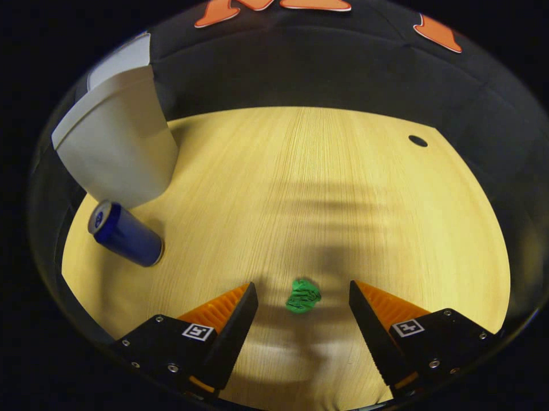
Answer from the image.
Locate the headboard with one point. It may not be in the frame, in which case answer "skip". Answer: skip
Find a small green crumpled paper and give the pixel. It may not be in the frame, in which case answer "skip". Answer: (302, 295)
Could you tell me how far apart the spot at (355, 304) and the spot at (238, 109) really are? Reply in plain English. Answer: The distance from the spot at (355, 304) to the spot at (238, 109) is 555mm.
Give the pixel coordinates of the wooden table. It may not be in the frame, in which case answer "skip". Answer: (330, 188)
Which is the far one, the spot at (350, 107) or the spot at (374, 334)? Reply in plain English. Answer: Of the two, the spot at (350, 107) and the spot at (374, 334), the farther is the spot at (350, 107).
